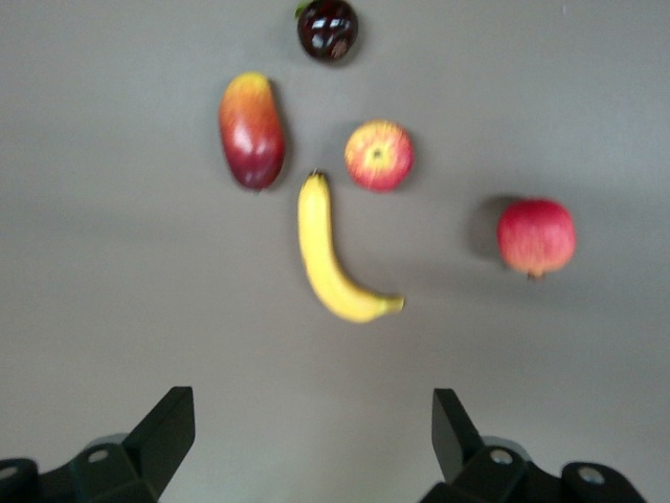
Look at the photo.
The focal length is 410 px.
For the TCP to aim directly at the apple located at (380, 155), the required in-plane correction is 5.1 cm to the right and 13.9 cm up.
The along-axis distance from the fingertips to the banana located at (320, 256) works out to 30.0 cm.
The forward offset of the apple located at (380, 155) from the gripper's fingertips along the gripper's pointing direction is 24.5 cm.
According to the wrist camera, the banana located at (320, 256) sits relative to the claw's center line at 3.6 cm up.
